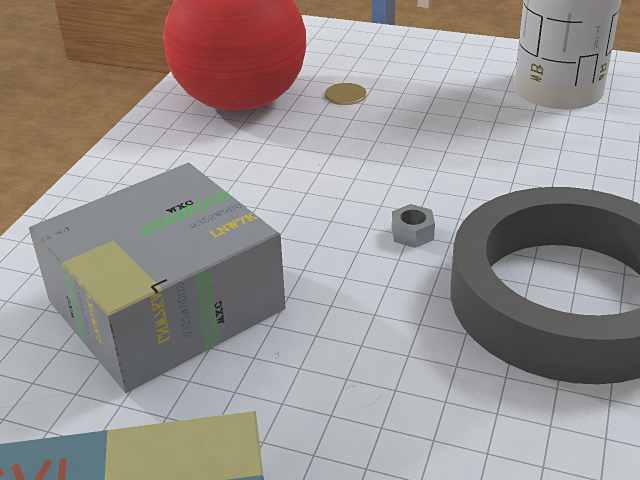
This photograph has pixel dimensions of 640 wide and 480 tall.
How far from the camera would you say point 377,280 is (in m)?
0.402

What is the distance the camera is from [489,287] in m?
0.359

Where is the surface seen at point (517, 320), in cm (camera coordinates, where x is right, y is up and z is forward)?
(7.6, -3.1, 34.3)

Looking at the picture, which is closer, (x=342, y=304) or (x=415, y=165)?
(x=342, y=304)

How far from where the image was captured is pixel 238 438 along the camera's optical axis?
281mm

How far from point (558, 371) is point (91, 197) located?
252 mm

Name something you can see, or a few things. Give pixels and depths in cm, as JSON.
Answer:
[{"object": "nut", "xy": [413, 225], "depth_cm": 41.7}]

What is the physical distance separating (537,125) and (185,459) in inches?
12.43

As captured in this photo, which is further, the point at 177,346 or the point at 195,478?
the point at 177,346

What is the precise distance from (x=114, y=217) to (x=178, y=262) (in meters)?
0.044

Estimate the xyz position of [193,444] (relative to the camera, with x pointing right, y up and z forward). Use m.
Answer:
(-0.040, -0.064, 0.280)

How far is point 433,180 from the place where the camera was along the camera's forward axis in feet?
1.527

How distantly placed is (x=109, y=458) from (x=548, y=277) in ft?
0.707

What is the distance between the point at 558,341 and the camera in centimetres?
33.8

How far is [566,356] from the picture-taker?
0.341 meters

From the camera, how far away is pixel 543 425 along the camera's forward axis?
33.2cm

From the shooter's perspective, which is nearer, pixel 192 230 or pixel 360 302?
pixel 192 230

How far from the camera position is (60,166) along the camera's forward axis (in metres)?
2.215
